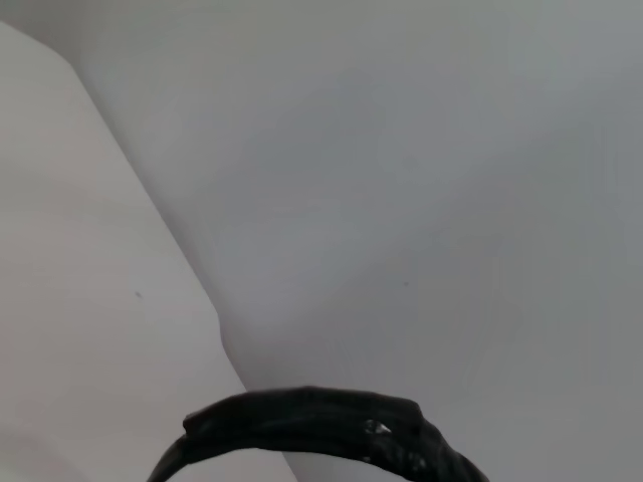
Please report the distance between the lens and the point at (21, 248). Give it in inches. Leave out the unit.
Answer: 16.6
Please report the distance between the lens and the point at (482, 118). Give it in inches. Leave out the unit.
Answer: 19.4
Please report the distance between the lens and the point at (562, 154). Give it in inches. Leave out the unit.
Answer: 18.0
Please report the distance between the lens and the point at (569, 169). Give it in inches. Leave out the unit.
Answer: 17.8
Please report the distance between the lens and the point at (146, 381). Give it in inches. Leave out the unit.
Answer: 16.6
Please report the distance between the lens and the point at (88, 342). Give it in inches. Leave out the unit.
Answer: 15.9
